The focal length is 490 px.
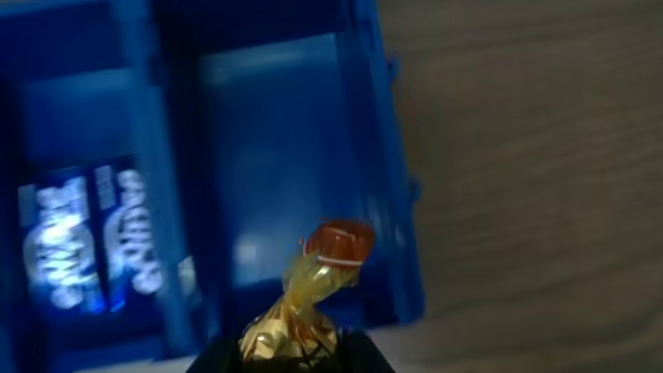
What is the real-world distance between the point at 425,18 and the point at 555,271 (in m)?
0.16

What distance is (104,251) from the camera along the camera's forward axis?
0.23 meters

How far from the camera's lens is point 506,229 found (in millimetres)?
281

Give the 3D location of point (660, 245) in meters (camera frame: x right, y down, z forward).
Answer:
(0.186, 0.034, 0.287)

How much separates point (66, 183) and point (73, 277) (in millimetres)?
47

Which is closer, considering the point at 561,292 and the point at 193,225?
the point at 193,225

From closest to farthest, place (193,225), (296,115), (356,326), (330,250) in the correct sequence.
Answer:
1. (330,250)
2. (193,225)
3. (356,326)
4. (296,115)

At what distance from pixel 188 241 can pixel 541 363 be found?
0.21 metres

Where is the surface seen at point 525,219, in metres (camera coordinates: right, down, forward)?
(0.109, 0.018, 0.282)

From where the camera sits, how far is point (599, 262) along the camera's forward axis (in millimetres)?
284

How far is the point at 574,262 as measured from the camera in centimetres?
28.3

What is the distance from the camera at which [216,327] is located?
0.21 metres

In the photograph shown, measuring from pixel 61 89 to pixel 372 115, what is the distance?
178 millimetres

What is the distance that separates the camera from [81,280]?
236 mm

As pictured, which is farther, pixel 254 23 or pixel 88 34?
pixel 254 23

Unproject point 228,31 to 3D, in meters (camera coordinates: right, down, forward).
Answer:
(-0.053, -0.079, 0.246)

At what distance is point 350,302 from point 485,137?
121 millimetres

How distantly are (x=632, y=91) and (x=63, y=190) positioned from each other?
0.32 m

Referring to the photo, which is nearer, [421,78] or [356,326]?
[356,326]

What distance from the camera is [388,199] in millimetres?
203

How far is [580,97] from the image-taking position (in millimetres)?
287

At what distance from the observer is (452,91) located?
282 mm

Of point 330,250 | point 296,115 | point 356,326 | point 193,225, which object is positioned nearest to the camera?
point 330,250
